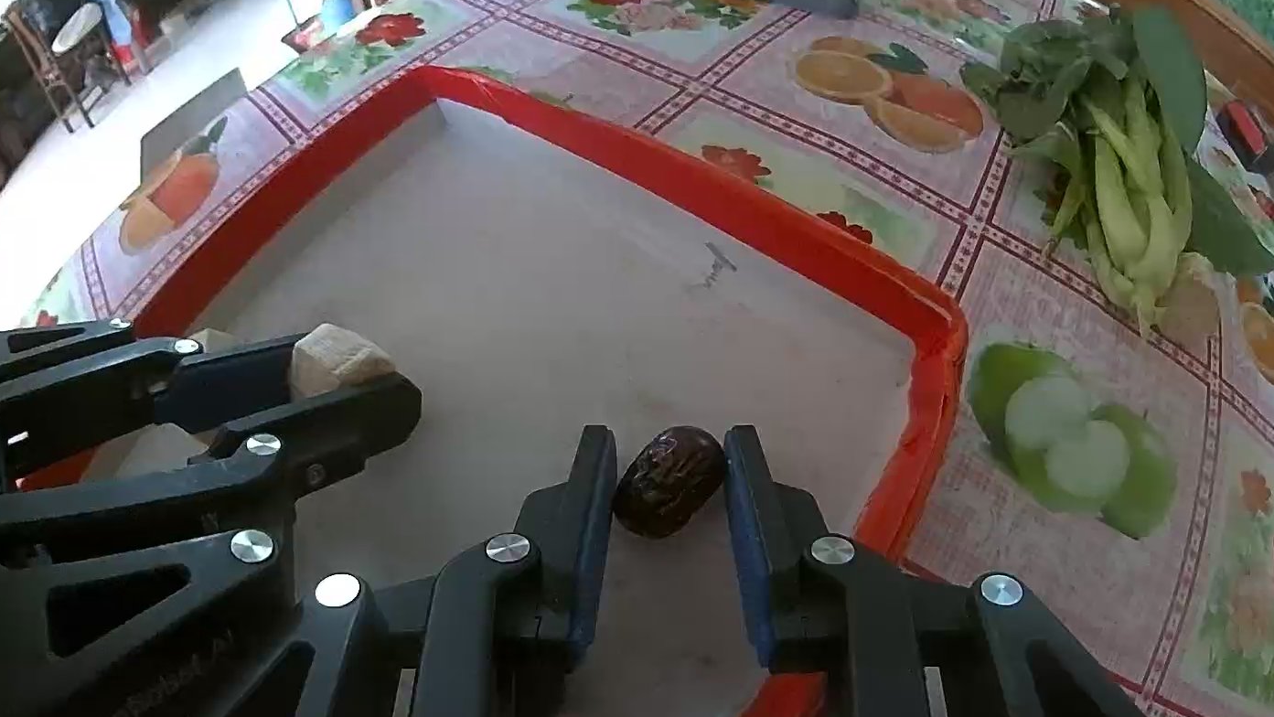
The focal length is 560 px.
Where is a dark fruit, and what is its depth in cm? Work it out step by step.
Pixel: (679, 470)
Edges: (626, 527), (711, 436)
Span in the image = √((711 − 626)² + (527 − 436)²) = 125 px
True span ≈ 2.7 cm
Depth = focal length × true span ÷ span in the image = 560 × 2.7 ÷ 125 = 12.1 cm
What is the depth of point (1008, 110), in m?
0.20
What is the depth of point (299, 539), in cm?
11.4
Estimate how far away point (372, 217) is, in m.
0.17
